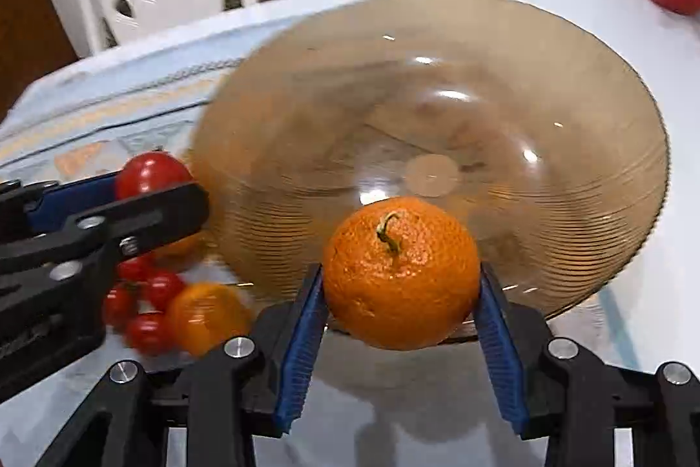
- Measure the width of the large orange seen at (400, 263) from the image.
- 4.3 cm
- Which sits closer to the camera, the tomato seen at (153, 170) or the large orange seen at (400, 263), in this frame?
- The large orange
